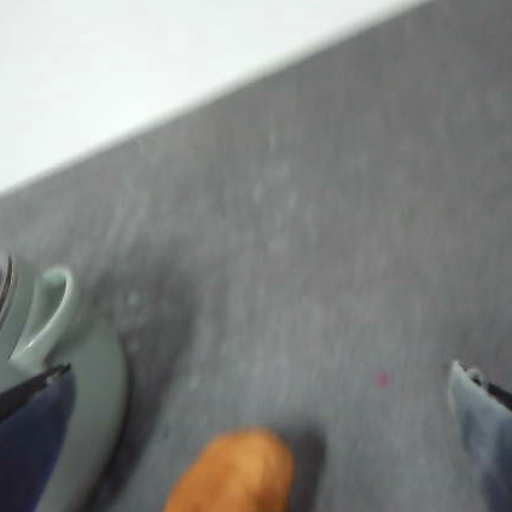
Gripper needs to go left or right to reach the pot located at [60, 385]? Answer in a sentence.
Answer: From the hand's current position, the pot located at [60, 385] is to the left.
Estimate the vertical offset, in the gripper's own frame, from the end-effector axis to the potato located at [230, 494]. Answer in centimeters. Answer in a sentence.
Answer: The up/down offset of the potato located at [230, 494] from the tool axis, in the gripper frame, is 12.9cm down.
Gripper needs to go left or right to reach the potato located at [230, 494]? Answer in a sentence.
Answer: From the hand's current position, the potato located at [230, 494] is to the left.
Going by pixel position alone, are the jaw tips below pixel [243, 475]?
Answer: No.
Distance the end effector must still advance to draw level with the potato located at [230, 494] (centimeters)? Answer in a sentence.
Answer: Depth-wise, along the approach, the potato located at [230, 494] lies in front of the fingers by 9.9cm.
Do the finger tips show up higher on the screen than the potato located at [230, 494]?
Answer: Yes.
